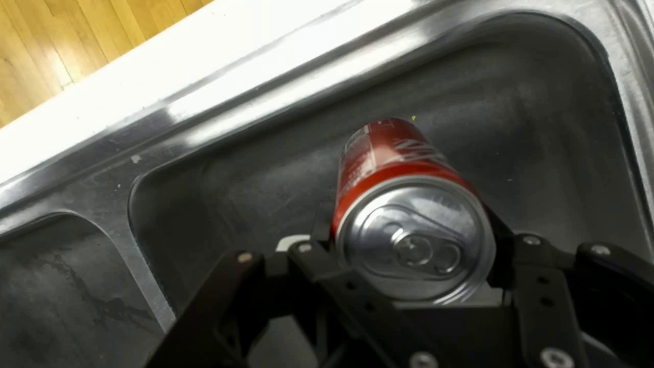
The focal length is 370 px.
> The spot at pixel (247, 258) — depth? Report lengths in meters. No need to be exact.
0.11
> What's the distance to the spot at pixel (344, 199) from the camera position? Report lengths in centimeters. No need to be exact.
14
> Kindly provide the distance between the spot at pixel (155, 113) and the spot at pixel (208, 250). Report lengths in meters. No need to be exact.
0.17
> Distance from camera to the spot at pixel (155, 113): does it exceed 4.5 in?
yep
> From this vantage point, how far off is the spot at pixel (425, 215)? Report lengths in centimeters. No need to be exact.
14
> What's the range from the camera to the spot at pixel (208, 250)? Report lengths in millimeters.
388
